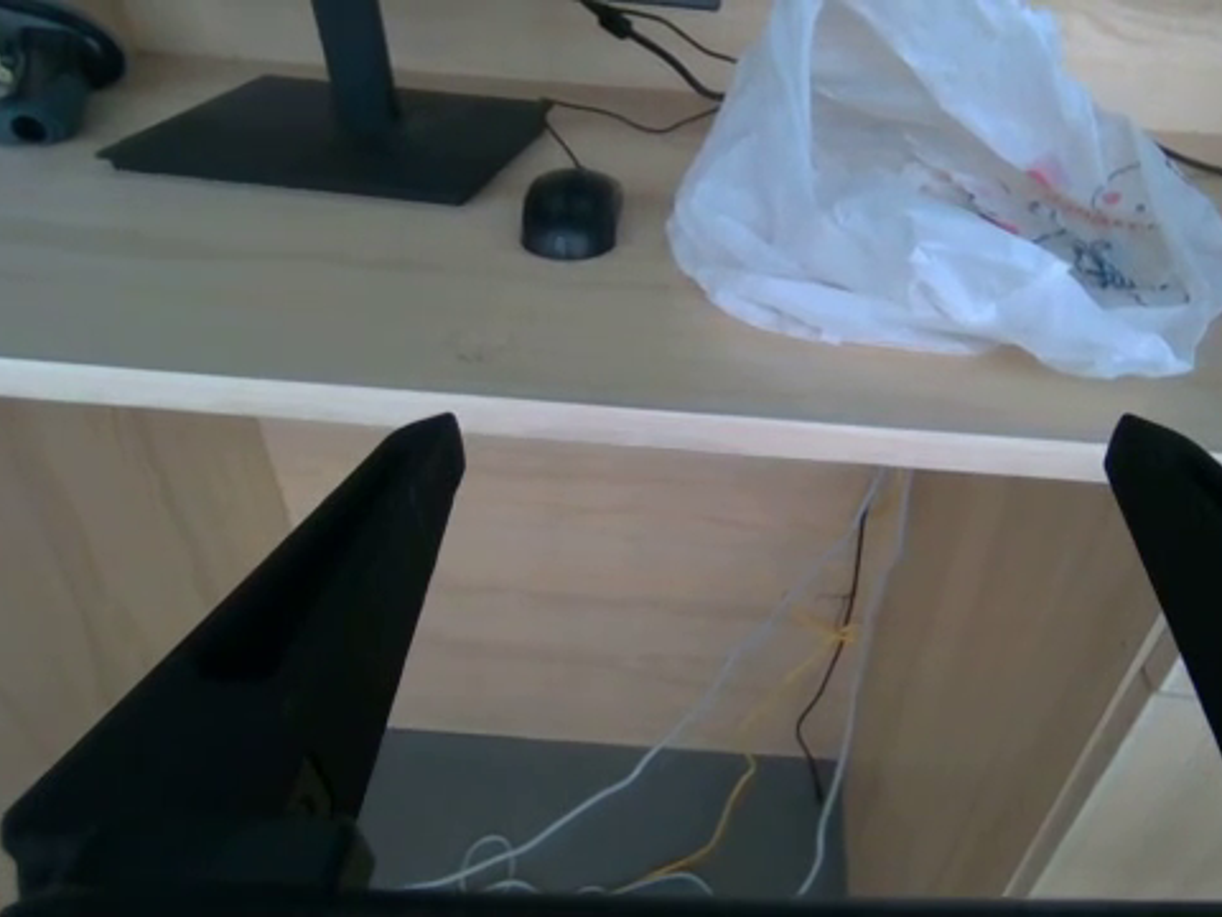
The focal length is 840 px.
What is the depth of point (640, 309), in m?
0.40
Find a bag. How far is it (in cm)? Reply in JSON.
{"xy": [925, 207], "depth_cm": 32.9}
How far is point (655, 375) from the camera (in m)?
0.35
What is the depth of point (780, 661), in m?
1.13
